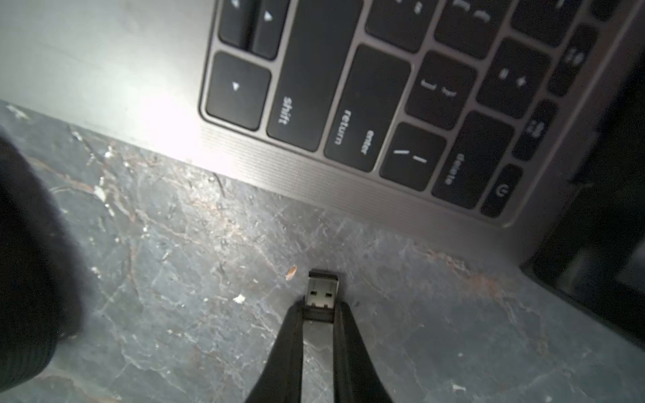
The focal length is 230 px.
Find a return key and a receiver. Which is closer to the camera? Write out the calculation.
Return key: pixel (352, 115), depth ≈ 7.0 cm
Receiver: pixel (323, 293), depth ≈ 9.2 cm
Comparison: 7.0 < 9.2
Answer: return key
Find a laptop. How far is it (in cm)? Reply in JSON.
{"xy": [104, 70], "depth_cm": 7.0}
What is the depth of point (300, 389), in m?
0.097
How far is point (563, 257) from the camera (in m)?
0.077
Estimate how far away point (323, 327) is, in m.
0.099
